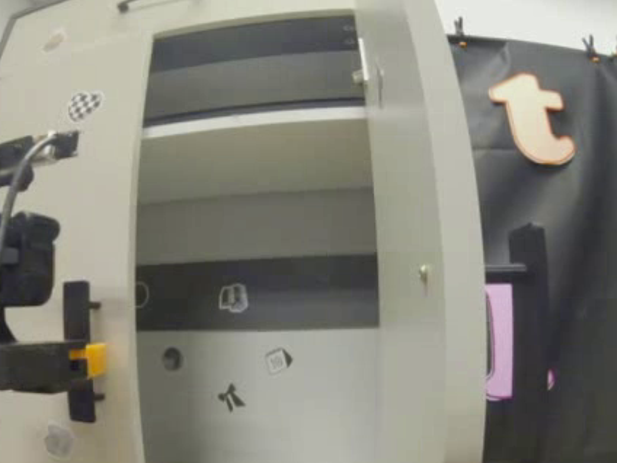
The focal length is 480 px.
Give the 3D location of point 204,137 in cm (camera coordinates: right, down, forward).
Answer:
(-10.8, -11.7, 48.3)

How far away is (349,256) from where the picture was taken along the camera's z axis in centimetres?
70.8

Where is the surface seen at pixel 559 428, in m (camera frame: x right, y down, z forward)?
(0.567, 0.458, 0.838)

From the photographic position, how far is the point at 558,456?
0.823 metres

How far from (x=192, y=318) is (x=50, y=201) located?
13.80 inches

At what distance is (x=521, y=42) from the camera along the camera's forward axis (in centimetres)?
109.7

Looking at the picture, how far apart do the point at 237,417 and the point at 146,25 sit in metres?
0.665

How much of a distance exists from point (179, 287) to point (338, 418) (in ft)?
1.148

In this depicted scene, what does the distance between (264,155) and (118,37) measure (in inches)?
10.34

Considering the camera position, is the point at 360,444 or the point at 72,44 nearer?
the point at 72,44

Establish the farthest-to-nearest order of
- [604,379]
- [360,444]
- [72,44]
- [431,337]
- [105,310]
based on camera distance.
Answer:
[604,379] > [360,444] > [72,44] > [105,310] > [431,337]

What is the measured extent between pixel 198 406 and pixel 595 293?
87.1 cm

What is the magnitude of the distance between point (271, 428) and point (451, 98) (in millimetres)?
653

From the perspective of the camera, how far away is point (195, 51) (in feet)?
1.820

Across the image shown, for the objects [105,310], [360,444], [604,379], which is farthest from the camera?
[604,379]

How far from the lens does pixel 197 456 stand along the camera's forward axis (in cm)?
67.3

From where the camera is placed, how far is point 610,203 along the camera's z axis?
0.944 meters

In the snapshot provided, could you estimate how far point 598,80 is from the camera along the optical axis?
1.033 m

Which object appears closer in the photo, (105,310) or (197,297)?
(105,310)

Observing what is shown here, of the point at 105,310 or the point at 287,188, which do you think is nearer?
the point at 105,310

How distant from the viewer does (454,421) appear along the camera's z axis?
14.4 cm

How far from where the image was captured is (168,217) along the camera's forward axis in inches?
29.63

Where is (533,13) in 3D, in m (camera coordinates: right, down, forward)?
(0.653, -0.766, 1.130)
